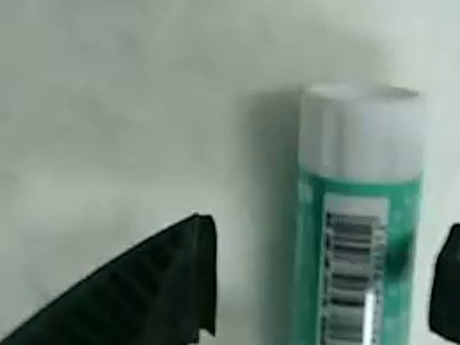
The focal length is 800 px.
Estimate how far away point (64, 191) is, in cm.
14.0
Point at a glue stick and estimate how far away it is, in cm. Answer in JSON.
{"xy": [361, 132], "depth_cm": 12.3}
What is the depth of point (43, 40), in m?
0.135
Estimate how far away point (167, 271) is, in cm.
11.8
